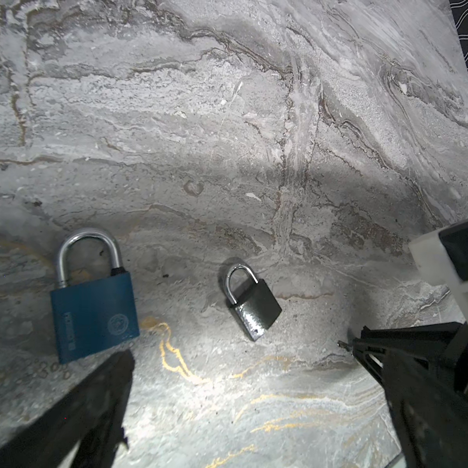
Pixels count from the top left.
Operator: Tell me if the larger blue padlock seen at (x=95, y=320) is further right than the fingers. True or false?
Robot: false
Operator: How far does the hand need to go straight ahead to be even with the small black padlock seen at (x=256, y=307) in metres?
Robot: 0.081
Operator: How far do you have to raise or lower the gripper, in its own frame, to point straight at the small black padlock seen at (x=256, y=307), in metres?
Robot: down: 0.050
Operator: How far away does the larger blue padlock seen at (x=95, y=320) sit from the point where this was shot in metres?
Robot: 0.137
